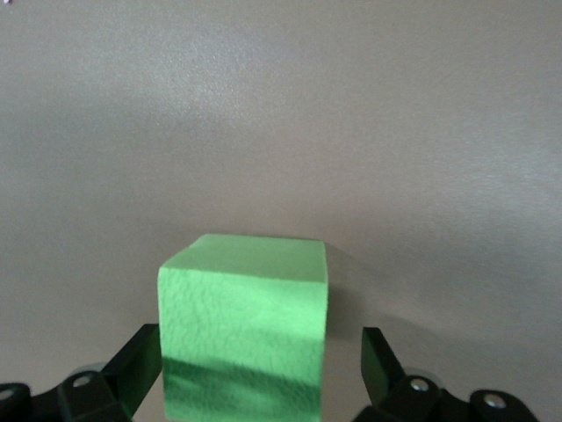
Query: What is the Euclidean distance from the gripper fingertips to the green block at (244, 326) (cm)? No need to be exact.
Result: I'd put it at 6 cm.
